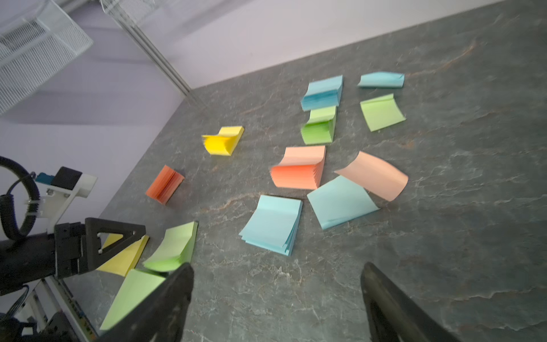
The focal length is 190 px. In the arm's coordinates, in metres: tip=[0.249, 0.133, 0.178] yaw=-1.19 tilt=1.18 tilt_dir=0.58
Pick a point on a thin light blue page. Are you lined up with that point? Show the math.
Thin light blue page: at (340, 201)
Where the gripper would land, going straight down: (341, 305)
Error right in the image ≈ 0.022 m
Error up in the image ≈ 0.115 m
Image right, in the arm's axes = (cos(yaw), sin(yaw)) = (cos(-1.19), sin(-1.19)) = (0.372, -0.928)
Image up, in the arm's axes = (-sin(yaw), cos(yaw)) = (0.928, 0.372)
Move = error right · image right + error up · image up = 0.022 · (0.372, -0.928) + 0.115 · (0.928, 0.372) = (0.115, 0.022) m
Goal = tip + move = (0.249, 0.133) + (0.115, 0.022) = (0.364, 0.155) m
Length of the move = √(0.115² + 0.022²) = 0.117 m
Lined up (within 0.02 m)? 0.117 ≥ 0.02, so no
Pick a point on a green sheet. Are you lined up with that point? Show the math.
Green sheet: at (173, 252)
Where the gripper would land, going straight down: (341, 305)
Error right in the image ≈ -0.277 m
Error up in the image ≈ 0.080 m
Image right, in the arm's axes = (cos(yaw), sin(yaw)) = (cos(-1.19), sin(-1.19)) = (0.372, -0.928)
Image up, in the arm's axes = (-sin(yaw), cos(yaw)) = (0.928, 0.372)
Move = error right · image right + error up · image up = -0.277 · (0.372, -0.928) + 0.080 · (0.928, 0.372) = (-0.029, 0.287) m
Goal = tip + move = (0.249, 0.133) + (-0.029, 0.287) = (0.220, 0.420) m
Length of the move = √((-0.029)² + 0.287²) = 0.288 m
Lined up (within 0.02 m)? 0.288 ≥ 0.02, so no
